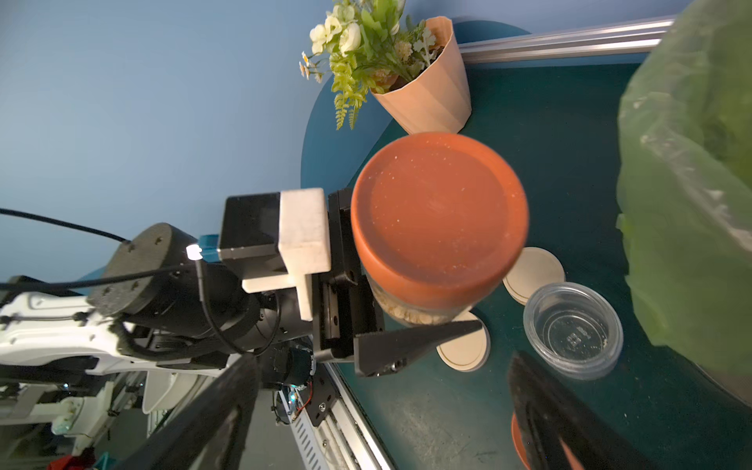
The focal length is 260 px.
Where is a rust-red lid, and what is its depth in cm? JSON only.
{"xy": [440, 204], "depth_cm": 10.1}
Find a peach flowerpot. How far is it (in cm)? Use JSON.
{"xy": [429, 106], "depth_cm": 53.0}
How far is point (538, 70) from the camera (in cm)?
56.1
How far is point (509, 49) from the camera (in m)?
0.54
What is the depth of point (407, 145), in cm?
11.5
